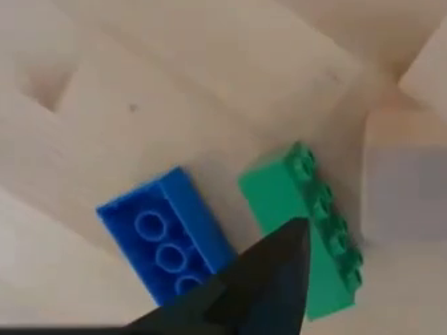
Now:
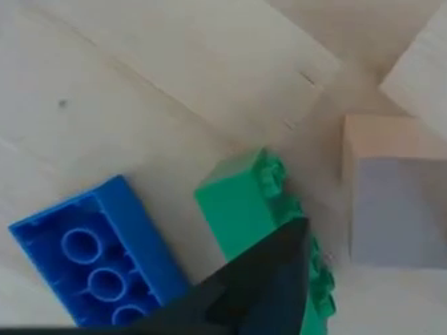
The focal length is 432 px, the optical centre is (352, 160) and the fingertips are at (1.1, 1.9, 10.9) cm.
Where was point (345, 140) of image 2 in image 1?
[364, 133]
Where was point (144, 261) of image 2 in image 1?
[199, 239]
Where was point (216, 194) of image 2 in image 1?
[255, 182]
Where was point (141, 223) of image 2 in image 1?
[197, 207]
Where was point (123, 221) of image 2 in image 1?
[182, 205]
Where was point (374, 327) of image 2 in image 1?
[398, 298]
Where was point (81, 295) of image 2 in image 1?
[151, 267]
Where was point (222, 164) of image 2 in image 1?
[262, 155]
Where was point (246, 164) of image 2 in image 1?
[280, 155]
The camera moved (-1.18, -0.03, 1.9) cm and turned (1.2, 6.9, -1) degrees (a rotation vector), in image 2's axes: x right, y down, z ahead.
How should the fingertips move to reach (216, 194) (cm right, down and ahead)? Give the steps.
Same point in image 1: (255, 182)
Lens distortion: small
With the camera's turn undone = (255, 182) rotated by (-1.2, -6.9, 1) degrees = (198, 190)
Disparity in x = 198 - 216 = -18 px
Pixels from centre = 198 - 352 = -154 px
Depth = (focal length * move right - pixels from centre * move ahead) / disparity = (432 * (-1.18) - (-154) * 1.9) / (-18) = (-509.76 - (-292.6)) / (-18) = -217.16 / (-18) = 12.1 cm
Right of the camera = (x - centre x) * depth / focal length = (216 - 352) * 12.1 / 432 = -3.8 cm
Down from the camera = (y - centre y) * depth / focal length = (194 - 160) * 12.1 / 432 = 1.0 cm
From the fingertips = (right, down, depth) - fingertips = (-3.8, 1.0, 12.1) - (1.1, 1.9, 10.9) = (-4.9, -0.9, 1.2) cm
Between the fingers? maybe
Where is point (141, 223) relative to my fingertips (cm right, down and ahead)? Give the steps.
Same point in image 1: (197, 207)
Lens distortion: small
With the camera's turn undone = (197, 207) rotated by (-1.2, -6.9, 1) degrees = (134, 216)
Disparity in x = 134 - 141 = -7 px, too small to triangulate
Depth ~ 15.3 cm
Right of the camera = (x - centre x) * depth / focal length = (141 - 352) * 15.3 / 432 = -7.5 cm
Down from the camera = (y - centre y) * depth / focal length = (223 - 160) * 15.3 / 432 = 2.2 cm
From the fingertips = (right, down, depth) - fingertips = (-7.5, 2.2, 15.3) - (1.1, 1.9, 10.9) = (-8.6, 0.3, 4.4) cm
Between the fingers? no
